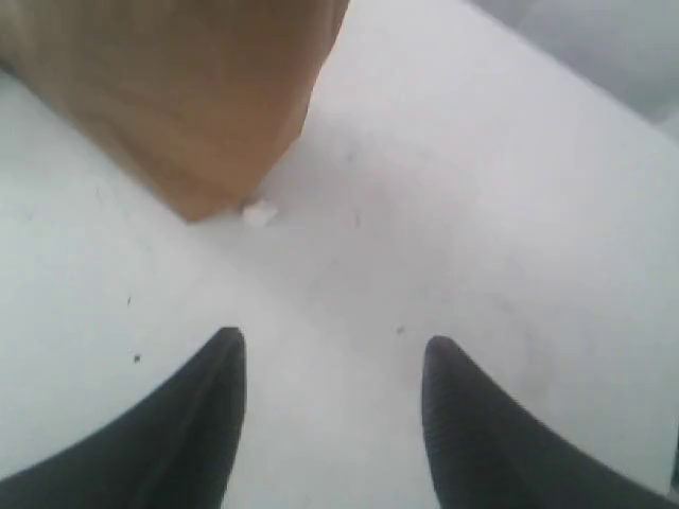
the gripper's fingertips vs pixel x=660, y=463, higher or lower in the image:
Higher
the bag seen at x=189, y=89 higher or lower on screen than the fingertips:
Higher
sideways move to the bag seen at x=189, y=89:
Left: 7 centimetres
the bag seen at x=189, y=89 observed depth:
26 centimetres
